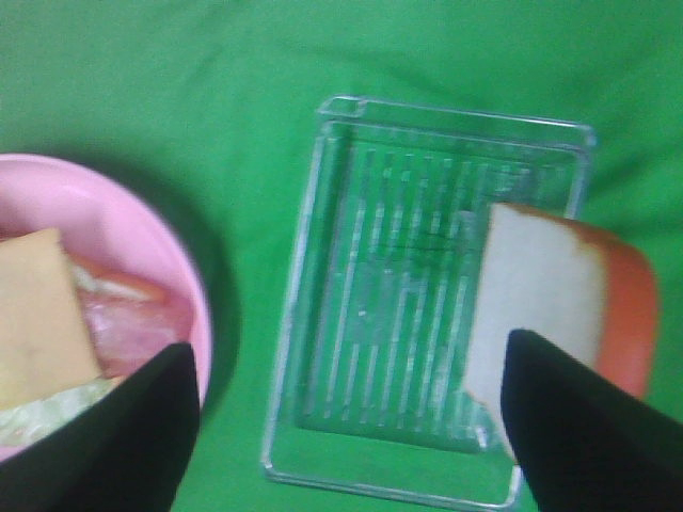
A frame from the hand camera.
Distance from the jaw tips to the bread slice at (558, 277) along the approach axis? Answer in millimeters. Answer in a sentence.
Along where the gripper points, the separation between its tips and the bread slice at (558, 277) is 83 mm.
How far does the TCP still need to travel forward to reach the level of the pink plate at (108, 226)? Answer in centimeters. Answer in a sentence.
The along-axis distance from the fingertips to the pink plate at (108, 226) works out to 19.5 cm.
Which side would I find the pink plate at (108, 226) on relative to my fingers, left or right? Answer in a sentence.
Measured against the claw, the pink plate at (108, 226) lies left.
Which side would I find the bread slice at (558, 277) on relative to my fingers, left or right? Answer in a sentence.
To grasp the bread slice at (558, 277), the jaws have to slide right.
